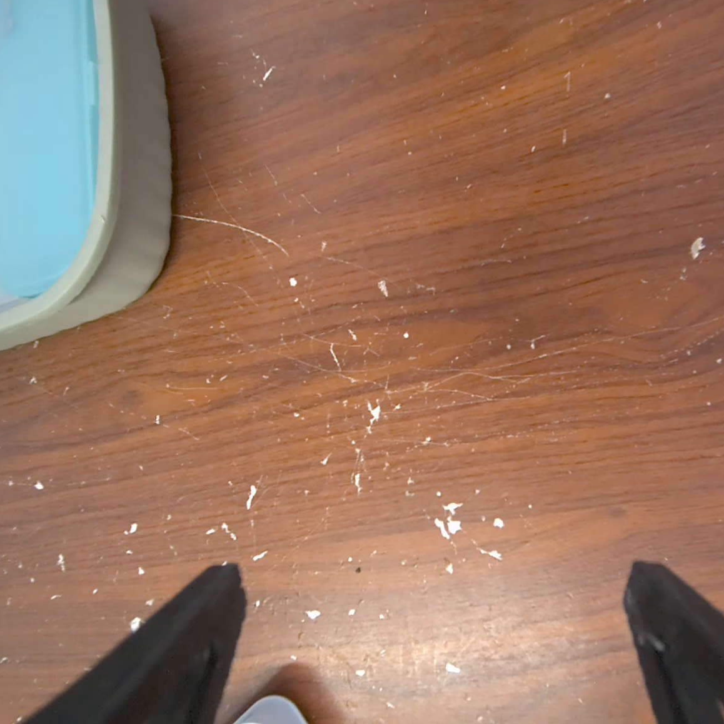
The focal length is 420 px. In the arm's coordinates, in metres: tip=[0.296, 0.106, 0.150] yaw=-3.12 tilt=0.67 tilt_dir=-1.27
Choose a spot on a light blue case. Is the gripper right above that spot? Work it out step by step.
Light blue case: at (42, 7)
Going straight down, the gripper lands at: (468, 500)
Error right in the image ~ -0.257 m
Error up in the image ~ 0.278 m
Image right, in the arm's axes = (cos(yaw), sin(yaw)) = (cos(-3.12), sin(-3.12)) = (-1.000, -0.022)
Image up, in the arm's axes = (-sin(yaw), cos(yaw)) = (0.022, -1.000)
Move = error right * image right + error up * image up = -0.257 * (-1.000, -0.022) + 0.278 * (0.022, -1.000) = (0.263, -0.272) m
New position = tip + move = (0.296, 0.106) + (0.263, -0.272) = (0.559, -0.166) m
Length of the move = sqrt(0.263**2 + (-0.272)**2) = 0.378 m
Lined up (within 0.02 m)? 0.378 >= 0.02, so no
